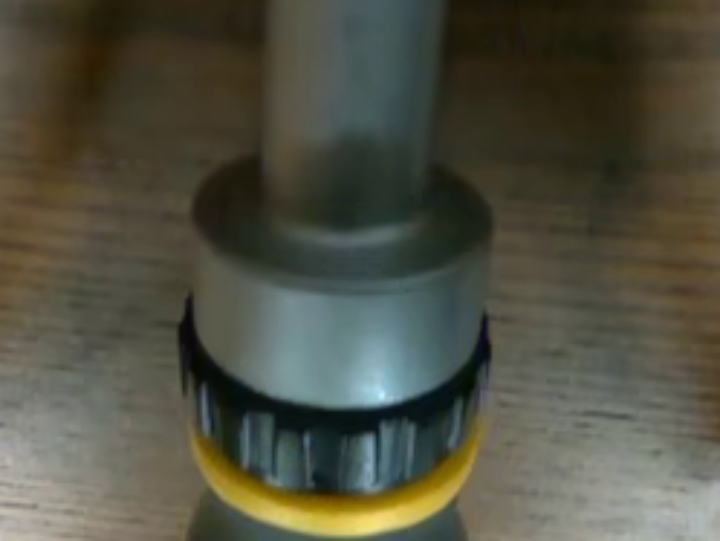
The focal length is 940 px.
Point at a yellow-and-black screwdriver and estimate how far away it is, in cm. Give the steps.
Position in the image: (331, 331)
Opposite edges: (195, 214), (490, 221)
Apparent size = sqrt((490 - 195)^2 + (221 - 214)^2) = 295 px
Actual size: about 2.1 cm
Distance = focal length * actual size / apparent size = 940 * 2.1 / 295 = 6.7 cm
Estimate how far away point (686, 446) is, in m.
0.10
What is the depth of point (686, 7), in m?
0.07
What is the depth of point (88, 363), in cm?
9.8
